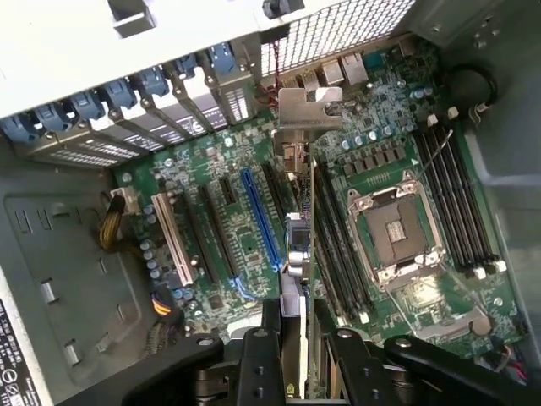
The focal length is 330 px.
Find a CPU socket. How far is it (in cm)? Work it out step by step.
Location: (391, 220)
Opposite edges: (381, 190), (411, 278)
Size in pixels = √((411 - 381)² + (278 - 190)²) = 93 px
True size ≈ 8.5 cm
Distance from the camera = focal length · true size / size in pixels = 330 · 8.5 / 93 = 30.2 cm
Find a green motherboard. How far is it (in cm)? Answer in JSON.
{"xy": [367, 156], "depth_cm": 30.8}
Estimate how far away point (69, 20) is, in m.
0.318
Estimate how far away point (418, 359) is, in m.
0.092
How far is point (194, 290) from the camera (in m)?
0.311
